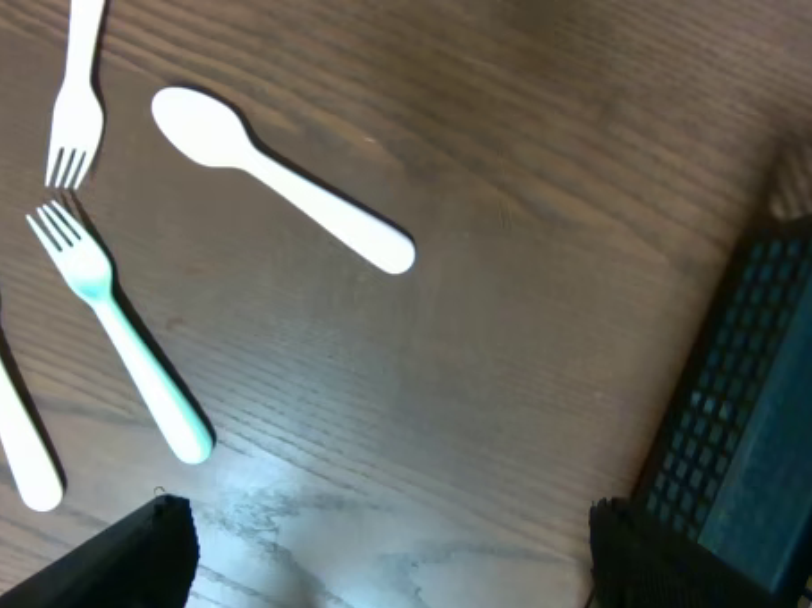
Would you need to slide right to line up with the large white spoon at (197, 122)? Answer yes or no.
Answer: No.
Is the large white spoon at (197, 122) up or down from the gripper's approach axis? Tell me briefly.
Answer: Shift up.
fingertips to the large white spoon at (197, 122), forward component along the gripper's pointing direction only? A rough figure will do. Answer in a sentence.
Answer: The approach depth from the fingertips to the large white spoon at (197, 122) is about 0.26 m.
